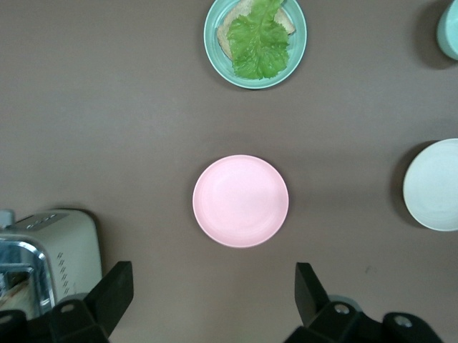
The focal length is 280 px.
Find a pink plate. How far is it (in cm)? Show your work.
Pixel: (240, 201)
Endpoints: (193, 201), (288, 201)
Apparent size = 288 − 193 = 95 px
True size ≈ 20.2 cm
Distance = focal length × true size / apparent size = 280 × 20.2 / 95 = 59.5 cm
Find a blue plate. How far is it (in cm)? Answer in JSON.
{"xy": [217, 56], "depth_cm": 55.3}
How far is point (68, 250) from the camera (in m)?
0.50
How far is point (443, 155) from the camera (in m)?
0.58
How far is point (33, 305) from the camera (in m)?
0.46
